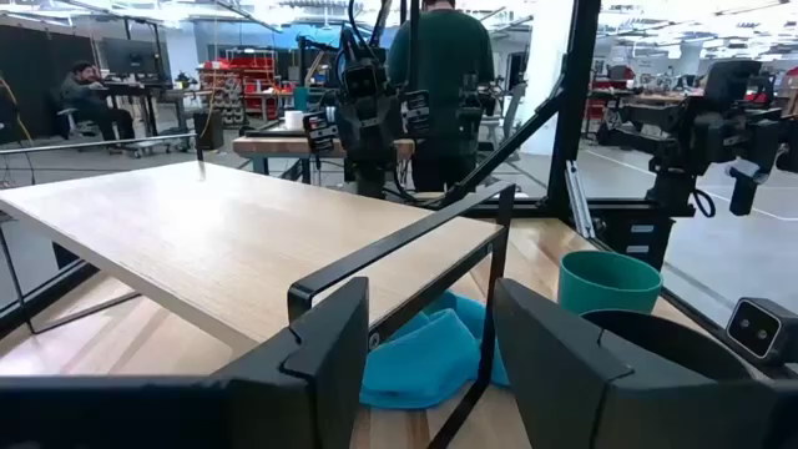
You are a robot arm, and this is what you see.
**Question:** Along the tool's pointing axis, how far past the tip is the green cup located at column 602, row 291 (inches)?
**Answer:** 6.9 inches

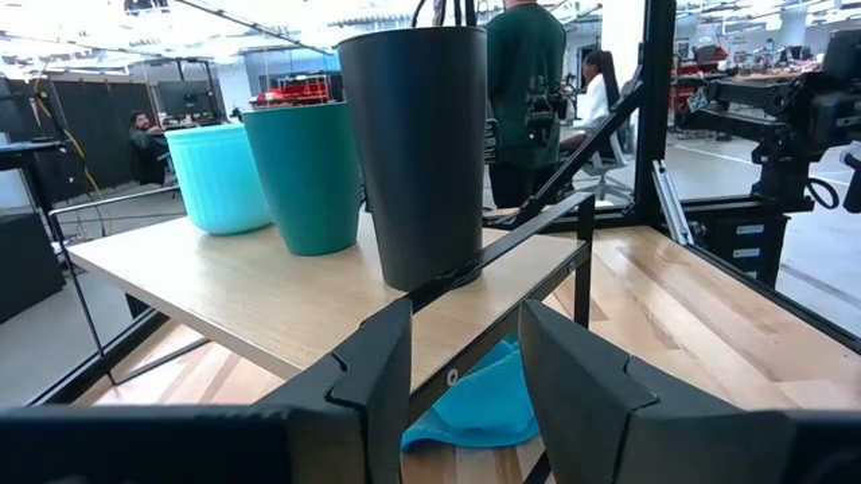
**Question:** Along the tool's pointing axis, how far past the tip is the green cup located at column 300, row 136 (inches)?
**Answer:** 7.5 inches

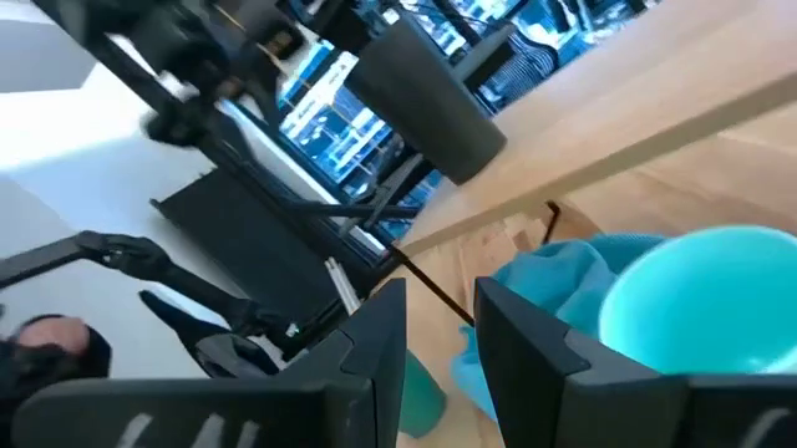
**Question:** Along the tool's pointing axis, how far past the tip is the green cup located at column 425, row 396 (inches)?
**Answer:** 8.2 inches

